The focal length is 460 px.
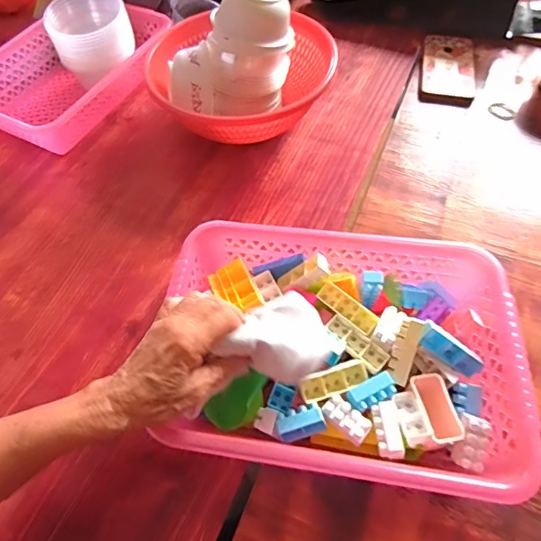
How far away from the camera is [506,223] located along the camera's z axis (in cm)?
57.6

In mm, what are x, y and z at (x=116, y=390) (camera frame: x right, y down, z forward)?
(-117, 89, 355)

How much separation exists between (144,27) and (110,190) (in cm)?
32.0

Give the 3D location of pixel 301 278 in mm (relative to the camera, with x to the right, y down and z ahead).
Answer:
(30, 6, 472)

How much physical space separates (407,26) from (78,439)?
0.789 meters

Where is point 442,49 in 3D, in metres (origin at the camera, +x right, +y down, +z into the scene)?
(0.277, -0.358, 0.739)

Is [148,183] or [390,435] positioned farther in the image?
[148,183]

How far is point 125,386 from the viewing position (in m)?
0.354

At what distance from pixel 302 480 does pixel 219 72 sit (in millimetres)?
469

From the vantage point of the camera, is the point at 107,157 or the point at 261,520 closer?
the point at 261,520

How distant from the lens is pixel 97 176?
62.3 centimetres

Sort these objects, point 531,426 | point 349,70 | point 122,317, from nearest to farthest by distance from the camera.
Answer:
point 531,426 → point 122,317 → point 349,70

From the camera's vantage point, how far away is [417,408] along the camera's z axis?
16.56 inches

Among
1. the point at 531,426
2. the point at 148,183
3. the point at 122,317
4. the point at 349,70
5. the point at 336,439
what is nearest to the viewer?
the point at 531,426

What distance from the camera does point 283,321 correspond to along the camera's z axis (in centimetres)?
42.6

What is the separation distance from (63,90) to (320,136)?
1.447ft

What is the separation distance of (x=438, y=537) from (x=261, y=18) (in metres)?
0.550

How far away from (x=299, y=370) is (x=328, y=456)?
0.065m

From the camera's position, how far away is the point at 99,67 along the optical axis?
649 mm

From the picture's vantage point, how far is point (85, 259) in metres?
0.552

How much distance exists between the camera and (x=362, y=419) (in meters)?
0.413

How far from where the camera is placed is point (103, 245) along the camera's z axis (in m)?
0.562
